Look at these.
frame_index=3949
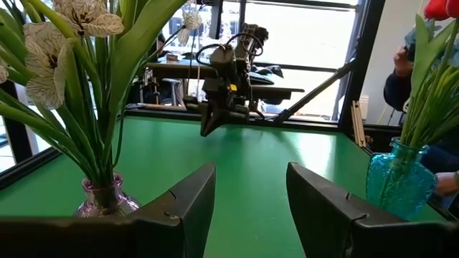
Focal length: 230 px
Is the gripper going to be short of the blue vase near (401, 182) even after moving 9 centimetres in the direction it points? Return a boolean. True
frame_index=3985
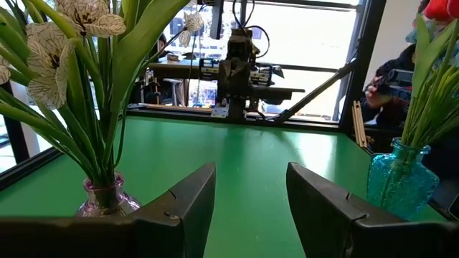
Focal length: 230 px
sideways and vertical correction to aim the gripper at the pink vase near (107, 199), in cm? Jog 10.6 centimetres left and 5.6 centimetres down.
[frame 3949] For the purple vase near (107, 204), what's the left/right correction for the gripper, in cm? Roughly 10.7 centimetres left for the purple vase near (107, 204).
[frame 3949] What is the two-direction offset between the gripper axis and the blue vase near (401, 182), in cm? Jog 24.3 centimetres right and 13.3 centimetres down.
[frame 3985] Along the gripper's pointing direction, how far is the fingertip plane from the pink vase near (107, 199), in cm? Roughly 5.3 centimetres ahead of the tips.
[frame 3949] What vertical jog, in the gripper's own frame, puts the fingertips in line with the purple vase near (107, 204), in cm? The purple vase near (107, 204) is 6.0 centimetres down.
